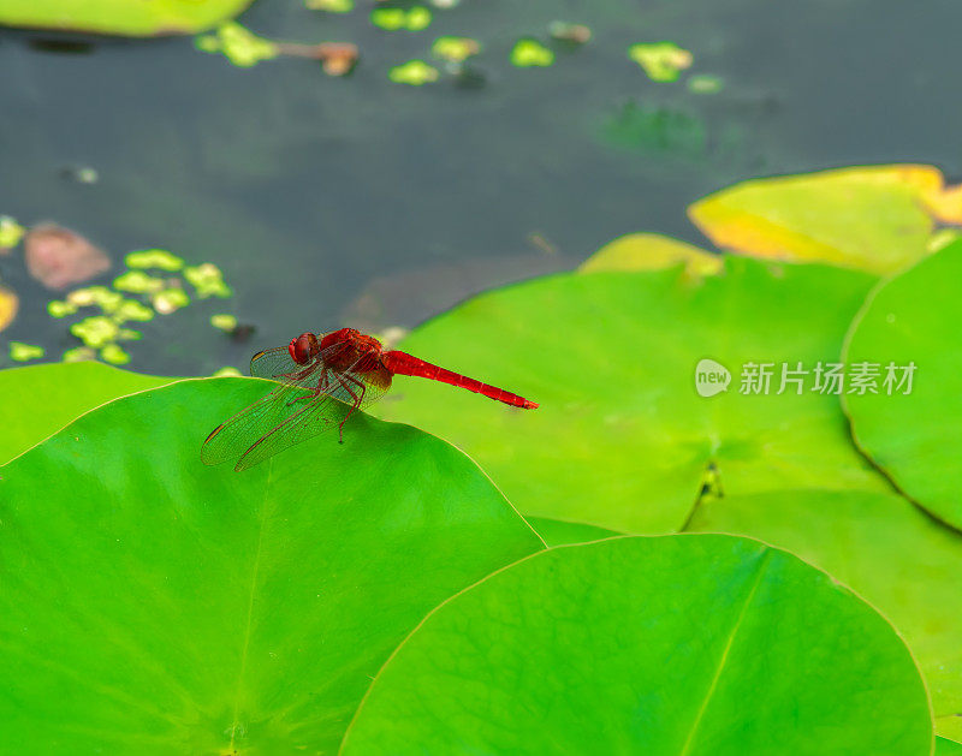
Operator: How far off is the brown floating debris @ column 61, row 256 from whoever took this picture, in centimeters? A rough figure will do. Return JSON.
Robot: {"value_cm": 31}
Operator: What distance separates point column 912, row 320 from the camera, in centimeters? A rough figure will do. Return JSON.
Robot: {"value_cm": 26}
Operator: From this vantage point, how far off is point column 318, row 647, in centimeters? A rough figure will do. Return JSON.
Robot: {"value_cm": 19}
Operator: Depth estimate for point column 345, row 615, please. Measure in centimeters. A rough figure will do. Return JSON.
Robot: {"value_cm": 19}
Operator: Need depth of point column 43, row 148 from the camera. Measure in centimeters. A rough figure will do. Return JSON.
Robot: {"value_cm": 33}
